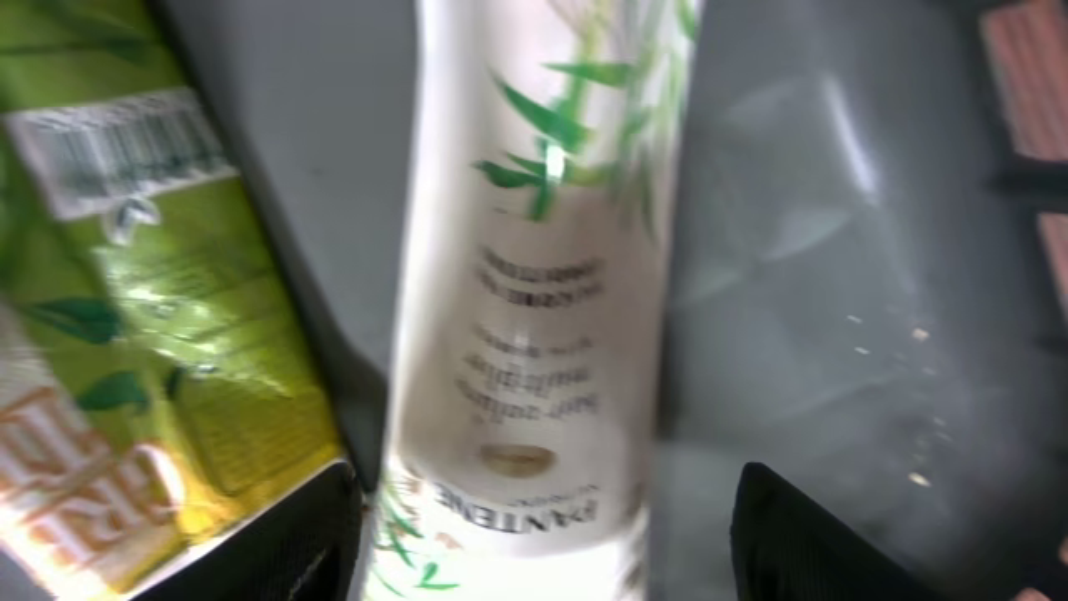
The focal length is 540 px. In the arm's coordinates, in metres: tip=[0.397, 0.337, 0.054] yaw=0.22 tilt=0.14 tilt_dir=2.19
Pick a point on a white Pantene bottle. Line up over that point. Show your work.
White Pantene bottle: at (534, 266)
Going straight down, the gripper lands at: (531, 489)
Gap right in the image ≈ 0.000 m
Gap up in the image ≈ 0.042 m
Image right, in the arm's axes = (cos(yaw), sin(yaw)) = (cos(0.22), sin(0.22)) = (0.976, 0.218)
Image up, in the arm's axes = (-sin(yaw), cos(yaw)) = (-0.218, 0.976)
Move = gap right × image right + gap up × image up = 0.000 × (0.976, 0.218) + 0.042 × (-0.218, 0.976) = (-0.009, 0.041) m
Target = tip + move = (0.397, 0.337) + (-0.009, 0.041) = (0.388, 0.378) m
Length of the move = √((-0.009)² + 0.041²) = 0.042 m
Already lined up (within 0.02 m)? 0.042 ≥ 0.02, so no
